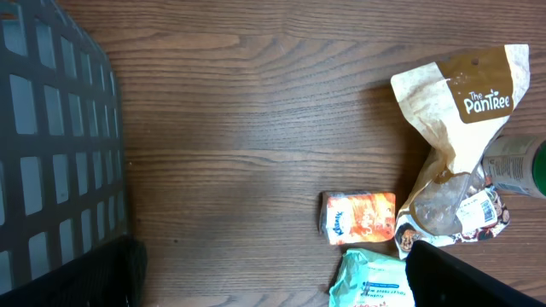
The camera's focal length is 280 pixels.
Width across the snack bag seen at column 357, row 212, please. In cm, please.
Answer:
Around 5.2 centimetres across.
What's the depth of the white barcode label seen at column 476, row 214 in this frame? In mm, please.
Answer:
About 303 millimetres.
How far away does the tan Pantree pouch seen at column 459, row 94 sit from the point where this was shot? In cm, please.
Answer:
24.7 centimetres, roughly.
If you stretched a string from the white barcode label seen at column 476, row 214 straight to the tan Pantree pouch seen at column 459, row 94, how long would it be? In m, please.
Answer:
My estimate is 0.145 metres.
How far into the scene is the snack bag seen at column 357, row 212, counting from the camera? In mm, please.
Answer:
That's 290 millimetres.
